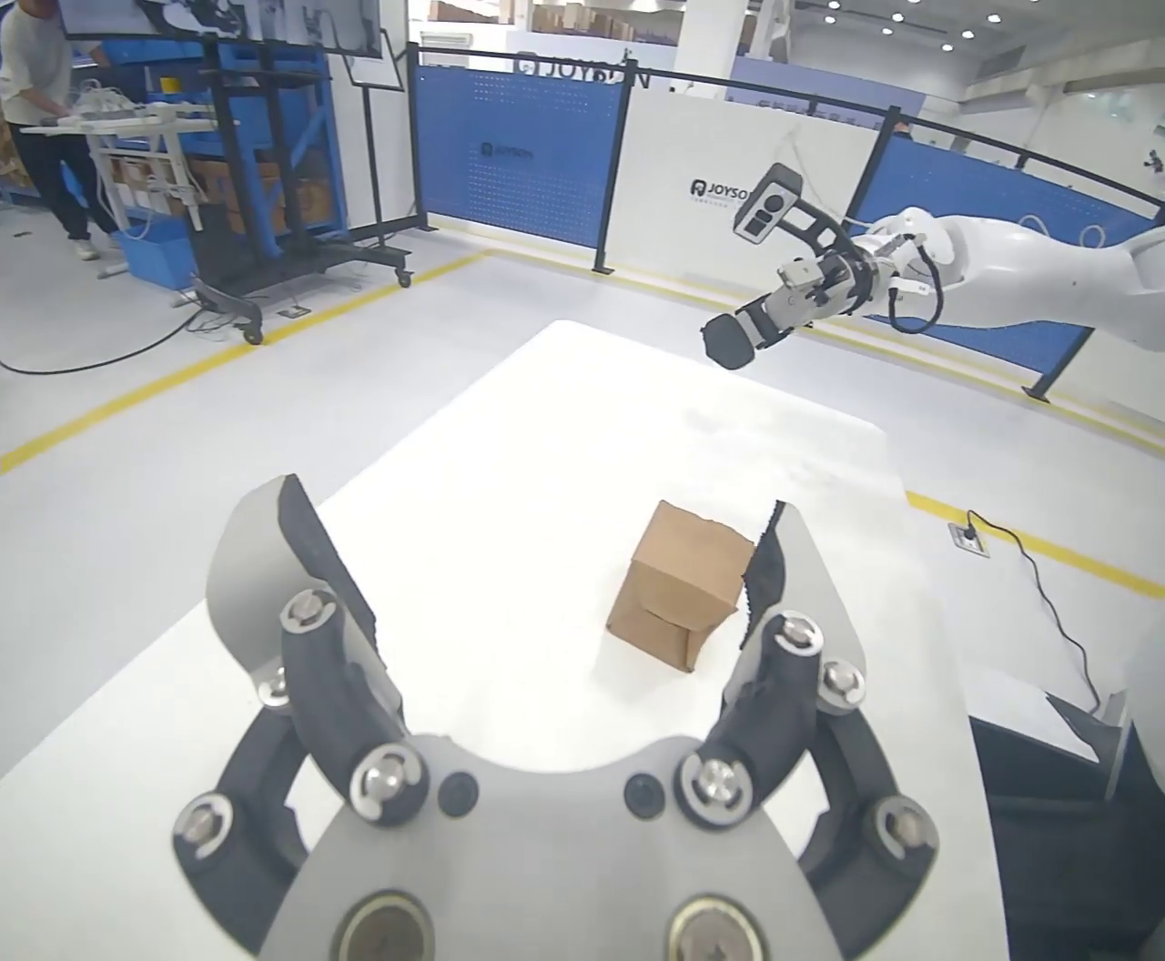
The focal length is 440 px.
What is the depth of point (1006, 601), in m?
1.252
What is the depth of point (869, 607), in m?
0.417
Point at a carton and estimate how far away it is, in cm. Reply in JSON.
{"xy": [682, 581], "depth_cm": 28.9}
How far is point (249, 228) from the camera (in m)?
1.978
